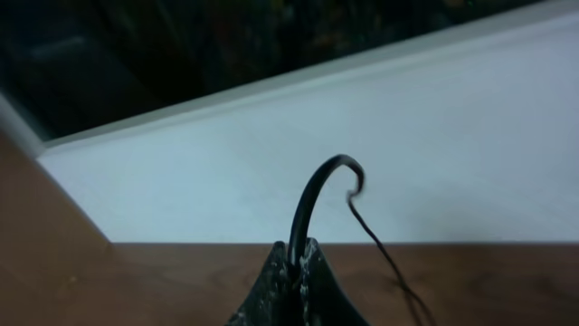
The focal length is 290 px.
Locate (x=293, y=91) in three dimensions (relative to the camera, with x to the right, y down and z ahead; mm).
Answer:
(11, -115, 485)

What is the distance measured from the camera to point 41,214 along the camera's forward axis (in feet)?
2.719

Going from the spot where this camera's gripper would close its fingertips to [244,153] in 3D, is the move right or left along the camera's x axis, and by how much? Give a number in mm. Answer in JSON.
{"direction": "left", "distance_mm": 84}

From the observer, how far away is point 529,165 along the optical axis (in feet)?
1.436

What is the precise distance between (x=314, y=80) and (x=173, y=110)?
326 millimetres

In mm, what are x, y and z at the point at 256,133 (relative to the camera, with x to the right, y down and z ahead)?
(-57, -53, 554)

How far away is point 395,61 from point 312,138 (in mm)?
183

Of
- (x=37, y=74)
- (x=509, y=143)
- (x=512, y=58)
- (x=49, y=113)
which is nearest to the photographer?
(x=512, y=58)

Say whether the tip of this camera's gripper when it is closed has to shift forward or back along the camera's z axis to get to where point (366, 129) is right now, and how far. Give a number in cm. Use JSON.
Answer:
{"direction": "forward", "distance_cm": 38.8}

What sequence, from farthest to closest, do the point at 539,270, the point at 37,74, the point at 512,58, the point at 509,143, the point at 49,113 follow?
the point at 49,113
the point at 37,74
the point at 539,270
the point at 509,143
the point at 512,58

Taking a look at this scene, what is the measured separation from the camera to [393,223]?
57.4 cm

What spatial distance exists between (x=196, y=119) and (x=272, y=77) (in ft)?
0.562

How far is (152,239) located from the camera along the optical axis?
887 mm

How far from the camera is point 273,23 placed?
20.60 inches

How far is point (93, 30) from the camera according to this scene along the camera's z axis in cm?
61.6

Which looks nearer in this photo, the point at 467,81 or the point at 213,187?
the point at 467,81

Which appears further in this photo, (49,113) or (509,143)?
(49,113)

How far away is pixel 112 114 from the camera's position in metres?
0.735

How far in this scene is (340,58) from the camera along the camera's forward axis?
1.726ft

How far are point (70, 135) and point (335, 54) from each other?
0.754m

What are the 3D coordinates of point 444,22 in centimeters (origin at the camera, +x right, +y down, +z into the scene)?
(25.1, -22.2, 46.3)

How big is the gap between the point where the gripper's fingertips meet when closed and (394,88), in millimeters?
403

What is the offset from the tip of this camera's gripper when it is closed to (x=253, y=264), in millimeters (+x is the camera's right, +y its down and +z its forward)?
(-77, 207, 591)

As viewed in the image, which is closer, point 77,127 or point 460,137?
point 460,137

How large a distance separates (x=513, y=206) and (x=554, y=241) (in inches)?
4.05

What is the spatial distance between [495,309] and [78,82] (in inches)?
37.88

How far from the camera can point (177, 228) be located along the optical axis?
812 millimetres
